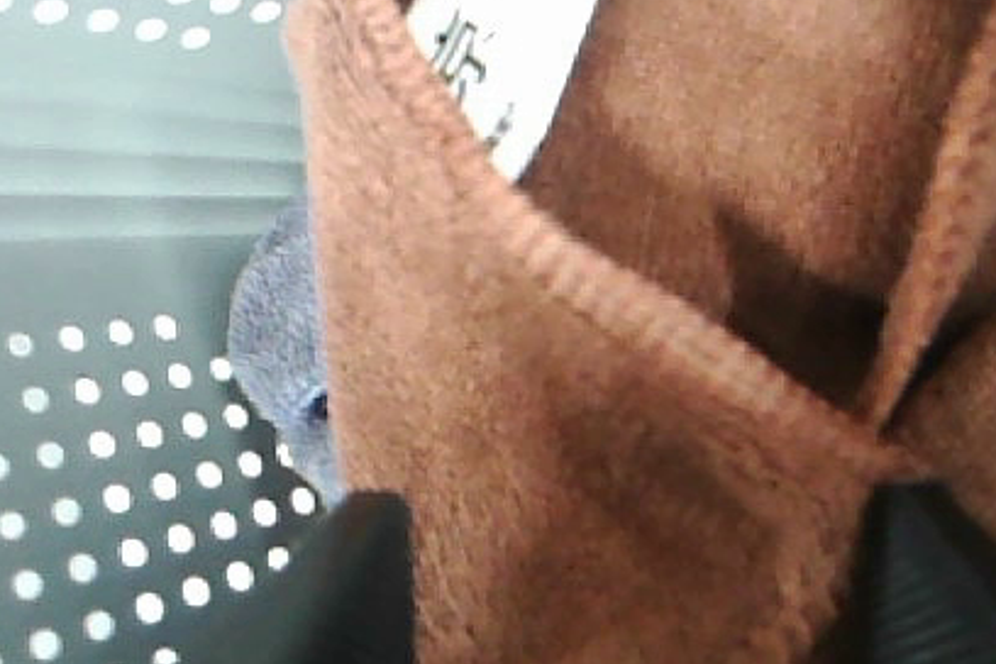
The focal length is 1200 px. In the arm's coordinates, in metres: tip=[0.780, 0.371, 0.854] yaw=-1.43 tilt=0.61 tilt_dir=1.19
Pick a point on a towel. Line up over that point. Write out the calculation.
Towel: at (689, 313)
Going straight down, the gripper lands at: (634, 575)
Offset right in the picture ≈ 0.007 m
Offset up in the picture ≈ 0.027 m
Picture right, in the arm's axes = (cos(yaw), sin(yaw)) = (cos(-1.43), sin(-1.43)) = (0.140, -0.990)
Picture up, in the arm's axes = (-sin(yaw), cos(yaw)) = (0.990, 0.140)
Move = offset right · picture right + offset up · picture up = 0.007 · (0.140, -0.990) + 0.027 · (0.990, 0.140) = (0.028, -0.003) m
Goal = tip + move = (0.780, 0.371) + (0.028, -0.003) = (0.808, 0.368) m
Length of the move = √(0.028² + (-0.003)²) = 0.028 m
Lined up to begin with (within 0.02 m)? 0.028 ≥ 0.02, so no
